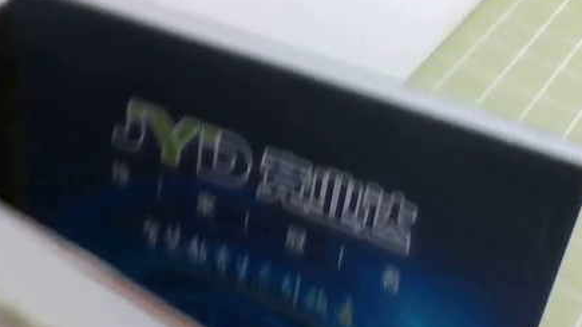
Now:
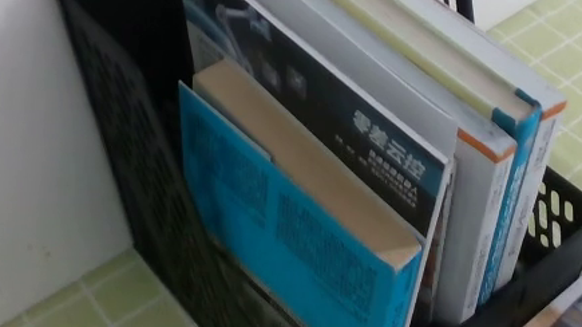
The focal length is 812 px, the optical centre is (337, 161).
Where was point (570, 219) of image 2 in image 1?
out of view
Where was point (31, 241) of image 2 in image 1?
out of view
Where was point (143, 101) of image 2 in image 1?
out of view
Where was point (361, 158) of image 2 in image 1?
out of view
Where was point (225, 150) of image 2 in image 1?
out of view
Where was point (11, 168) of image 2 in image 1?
out of view
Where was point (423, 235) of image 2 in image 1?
out of view
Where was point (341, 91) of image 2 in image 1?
out of view
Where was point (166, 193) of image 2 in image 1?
out of view
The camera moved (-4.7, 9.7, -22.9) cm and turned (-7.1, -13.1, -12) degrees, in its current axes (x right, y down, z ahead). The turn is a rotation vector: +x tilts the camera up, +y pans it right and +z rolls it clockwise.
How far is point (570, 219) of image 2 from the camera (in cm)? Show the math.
Match in image 1: out of view, so can't triangulate
Depth ≈ 61.0 cm
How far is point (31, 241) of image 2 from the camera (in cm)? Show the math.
Match in image 1: out of view, so can't triangulate
Depth ≈ 60.7 cm
